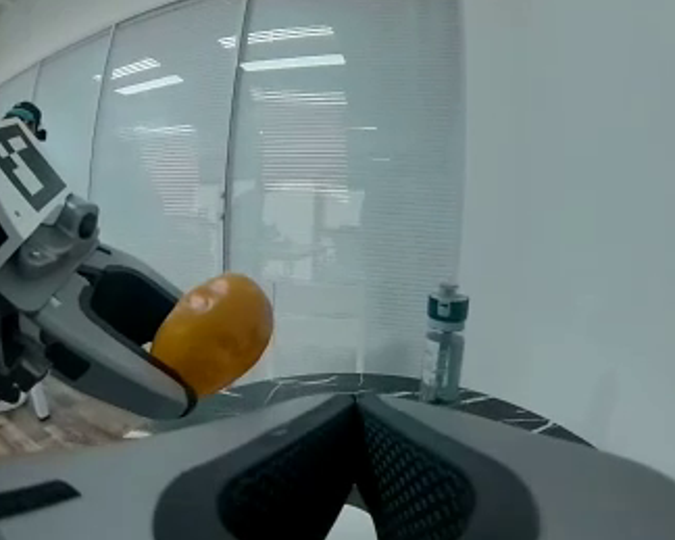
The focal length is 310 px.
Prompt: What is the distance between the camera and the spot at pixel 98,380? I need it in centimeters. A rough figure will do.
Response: It's 14 centimeters away.

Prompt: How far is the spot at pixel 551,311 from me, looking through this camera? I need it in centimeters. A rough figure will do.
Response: It's about 89 centimeters away.

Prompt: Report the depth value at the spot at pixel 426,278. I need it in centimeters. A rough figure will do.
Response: It's about 128 centimeters away.

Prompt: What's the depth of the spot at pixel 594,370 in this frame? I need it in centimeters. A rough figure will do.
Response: I'd estimate 61 centimeters.

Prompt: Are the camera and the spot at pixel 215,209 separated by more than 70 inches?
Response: no

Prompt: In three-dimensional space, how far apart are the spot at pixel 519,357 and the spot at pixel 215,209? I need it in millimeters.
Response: They're about 1498 millimeters apart.

